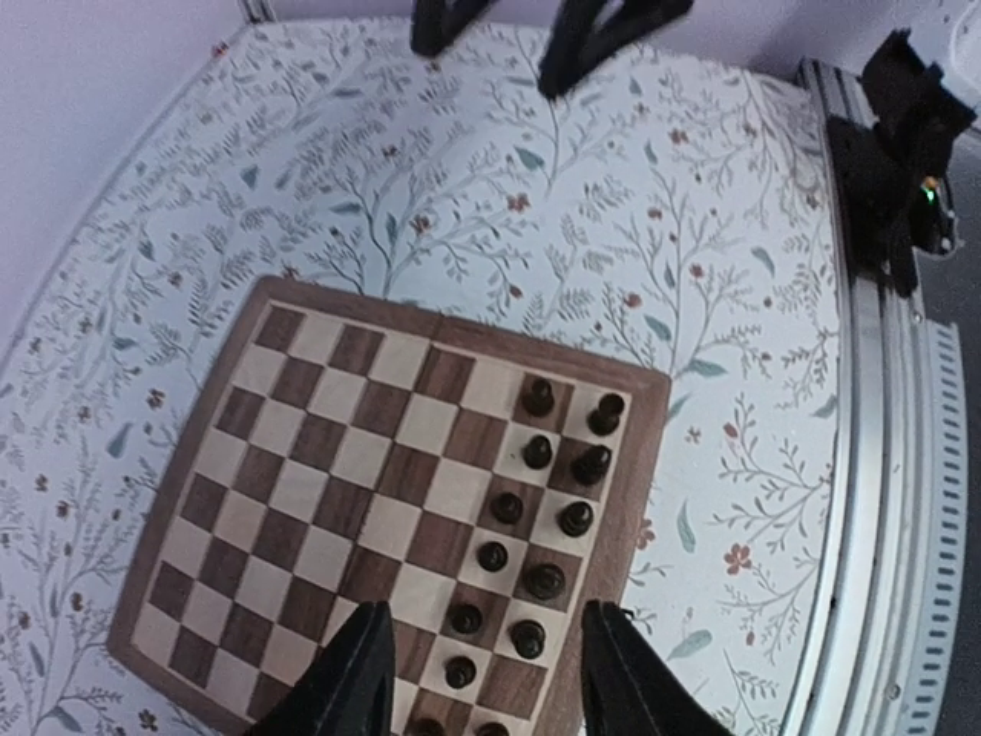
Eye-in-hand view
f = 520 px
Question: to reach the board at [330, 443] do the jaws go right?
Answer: no

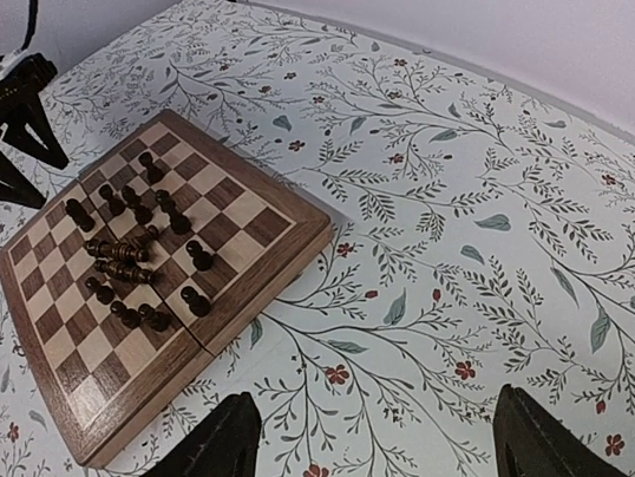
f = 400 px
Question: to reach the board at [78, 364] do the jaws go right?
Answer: no

